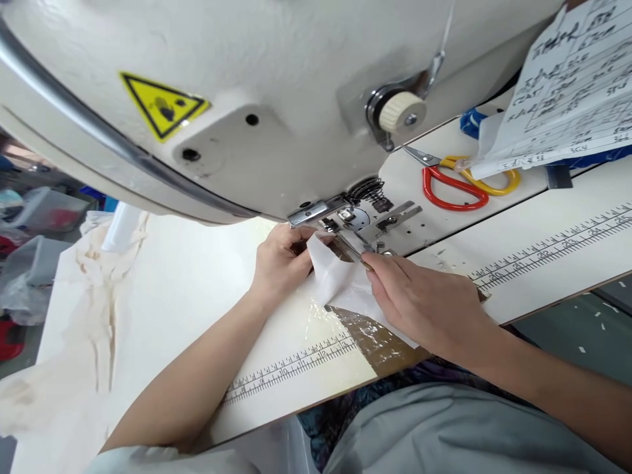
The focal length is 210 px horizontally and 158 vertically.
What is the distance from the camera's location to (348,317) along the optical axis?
0.736ft

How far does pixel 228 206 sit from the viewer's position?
10.5cm

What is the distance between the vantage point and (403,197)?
0.868 ft

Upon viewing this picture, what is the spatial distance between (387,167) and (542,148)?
16.8cm

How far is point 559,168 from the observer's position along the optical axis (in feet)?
0.636

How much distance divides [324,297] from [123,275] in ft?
1.293

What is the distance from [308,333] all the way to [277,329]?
4.1 cm

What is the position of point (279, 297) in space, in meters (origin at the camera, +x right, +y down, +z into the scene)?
(-0.037, 0.086, 0.227)

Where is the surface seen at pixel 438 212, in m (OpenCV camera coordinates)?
(0.145, -0.038, 0.233)

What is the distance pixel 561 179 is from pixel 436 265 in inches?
6.82

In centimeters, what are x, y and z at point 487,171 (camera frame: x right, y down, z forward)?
(15.2, -7.7, 17.0)

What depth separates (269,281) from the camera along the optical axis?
0.727 feet

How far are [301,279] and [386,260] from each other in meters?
0.100

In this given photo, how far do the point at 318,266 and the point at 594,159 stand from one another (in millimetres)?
304

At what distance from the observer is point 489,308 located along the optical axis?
6.89 inches

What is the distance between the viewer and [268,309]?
0.230 metres

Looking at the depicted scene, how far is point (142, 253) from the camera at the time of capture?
0.420 m

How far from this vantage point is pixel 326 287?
22.8 centimetres
